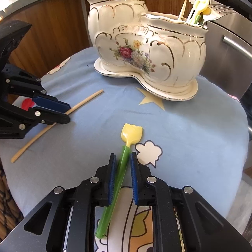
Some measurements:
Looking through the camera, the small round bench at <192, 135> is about 13.8cm away.
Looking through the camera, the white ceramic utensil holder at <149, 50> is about 10.8cm away.
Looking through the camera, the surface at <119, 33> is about 11.3cm away.
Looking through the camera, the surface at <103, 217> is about 8.8cm away.
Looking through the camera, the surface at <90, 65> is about 21.9cm away.
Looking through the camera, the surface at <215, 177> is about 10.6cm away.
